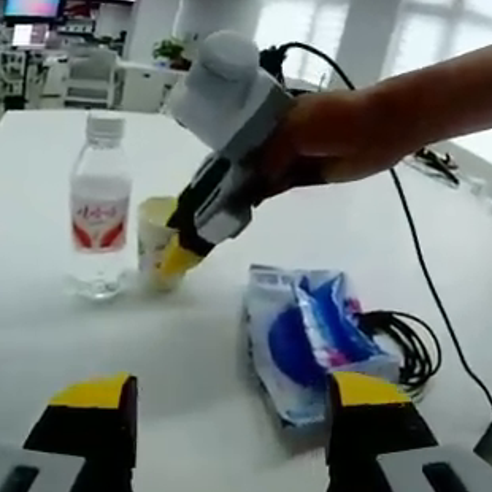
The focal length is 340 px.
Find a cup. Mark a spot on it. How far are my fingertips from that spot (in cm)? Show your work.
Where the fingertips would meet: at (223, 359), depth ≈ 12.4 cm
Cup: at (157, 208), depth ≈ 34.7 cm
Ahead = object depth - fingertip depth = 34.7 - 12.4 = 22.3 cm
Right of the fingertips ≈ -7.3 cm
Down from the fingertips ≈ -7.2 cm
Total distance = √(ahead² + right² + down²) = √(22.3² + (-7.3)² + (-7.2)²) = 24.5 cm
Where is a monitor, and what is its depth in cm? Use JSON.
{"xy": [30, 2], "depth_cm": 217.8}
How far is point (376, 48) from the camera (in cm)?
274.4
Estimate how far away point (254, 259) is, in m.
0.445
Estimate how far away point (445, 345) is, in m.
0.357
